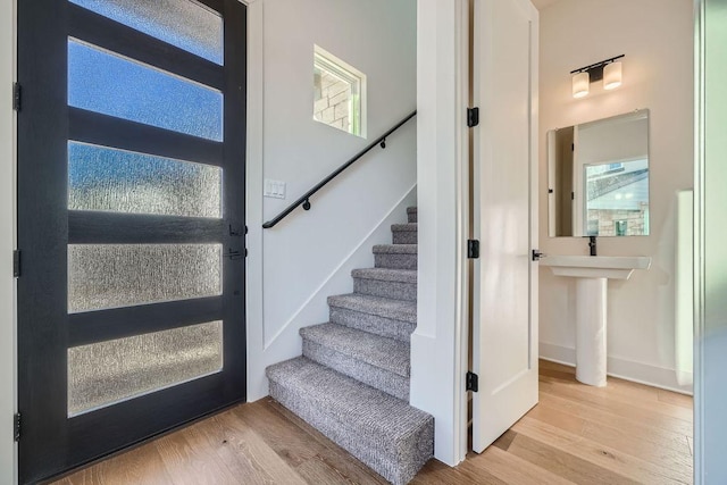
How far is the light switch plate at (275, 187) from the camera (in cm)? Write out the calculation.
Edges: (263, 189), (285, 189)
Actual span ≈ 14.8 cm
Apparent span = 285 - 263 = 22 px
Focal length ≈ 310 px
Depth = focal length · actual span / apparent span = 310 · 14.8 / 22 = 208.5 cm
